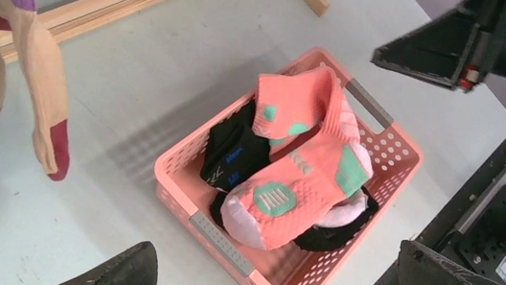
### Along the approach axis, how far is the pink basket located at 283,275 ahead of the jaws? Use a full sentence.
In the gripper's forward direction, the gap from the tips to the pink basket located at 283,275 measures 16.6 centimetres.

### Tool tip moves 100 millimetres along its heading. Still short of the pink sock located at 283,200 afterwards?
yes

